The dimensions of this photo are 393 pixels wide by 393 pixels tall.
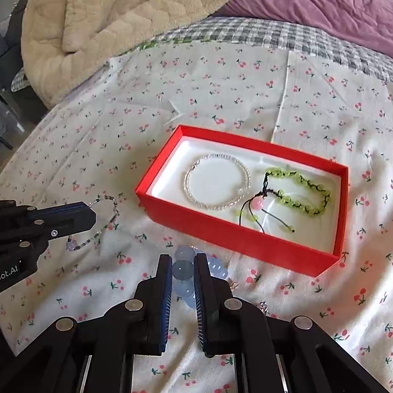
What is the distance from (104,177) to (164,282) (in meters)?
0.225

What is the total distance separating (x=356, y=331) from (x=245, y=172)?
0.182 meters

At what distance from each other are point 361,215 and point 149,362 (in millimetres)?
258

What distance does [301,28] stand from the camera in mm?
380

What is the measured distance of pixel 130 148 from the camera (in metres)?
0.295

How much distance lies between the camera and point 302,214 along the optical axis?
7.19 inches

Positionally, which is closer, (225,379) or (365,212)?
(225,379)

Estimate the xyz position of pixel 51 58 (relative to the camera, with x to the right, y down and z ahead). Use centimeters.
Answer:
(-47.4, -46.7, 54.2)

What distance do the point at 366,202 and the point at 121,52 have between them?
56.9cm

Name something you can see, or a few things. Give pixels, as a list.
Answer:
- thin multicolour beaded bracelet (108,217)
- chunky pale-blue bead bracelet (183,269)

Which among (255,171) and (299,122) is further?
(299,122)

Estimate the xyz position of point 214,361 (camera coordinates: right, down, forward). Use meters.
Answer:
(0.017, 0.140, 0.157)

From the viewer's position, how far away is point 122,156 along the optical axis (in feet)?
0.953

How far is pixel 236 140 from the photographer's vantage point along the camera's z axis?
21.7 centimetres

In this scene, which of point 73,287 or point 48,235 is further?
point 73,287

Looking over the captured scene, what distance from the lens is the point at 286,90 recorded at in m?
0.320

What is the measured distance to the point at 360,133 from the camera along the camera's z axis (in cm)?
24.4

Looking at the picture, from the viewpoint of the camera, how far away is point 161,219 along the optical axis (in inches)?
8.75
